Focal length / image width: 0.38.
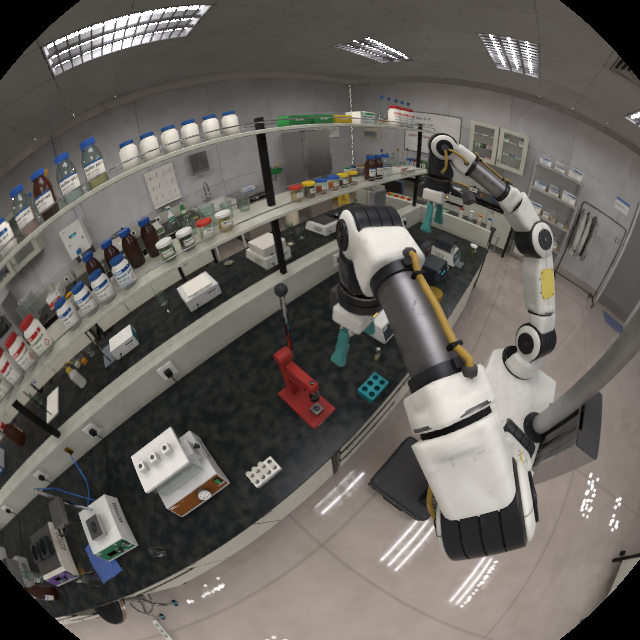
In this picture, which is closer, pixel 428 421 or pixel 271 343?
pixel 428 421

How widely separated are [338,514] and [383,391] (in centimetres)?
101.0

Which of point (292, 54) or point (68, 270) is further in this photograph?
point (68, 270)

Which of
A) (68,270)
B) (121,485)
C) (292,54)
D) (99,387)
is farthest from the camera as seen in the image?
(68,270)

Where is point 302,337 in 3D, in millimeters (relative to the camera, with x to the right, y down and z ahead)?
(-86, 86, 1183)

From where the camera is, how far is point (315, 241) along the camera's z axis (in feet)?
6.195

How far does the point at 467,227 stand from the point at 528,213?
1.766 metres

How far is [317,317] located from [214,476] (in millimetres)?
902

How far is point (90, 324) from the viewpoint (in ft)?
1.753

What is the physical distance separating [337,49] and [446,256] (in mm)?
3170

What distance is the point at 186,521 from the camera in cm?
57.2

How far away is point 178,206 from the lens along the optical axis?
9.663 feet

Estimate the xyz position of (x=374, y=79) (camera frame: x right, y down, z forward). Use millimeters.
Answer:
(1146, -5055, 3157)

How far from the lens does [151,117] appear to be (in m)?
1.874

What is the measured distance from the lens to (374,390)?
3.023 ft

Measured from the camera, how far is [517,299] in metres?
2.482

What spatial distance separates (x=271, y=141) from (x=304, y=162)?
78.2 cm

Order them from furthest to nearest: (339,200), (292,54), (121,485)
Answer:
1. (339,200)
2. (292,54)
3. (121,485)

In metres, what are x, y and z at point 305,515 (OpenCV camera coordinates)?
(-0.095, 1.277, 1.210)

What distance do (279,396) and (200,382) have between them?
40.3 cm

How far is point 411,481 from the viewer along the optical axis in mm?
1126

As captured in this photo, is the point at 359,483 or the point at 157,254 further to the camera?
the point at 359,483

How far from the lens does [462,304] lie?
1.850 meters
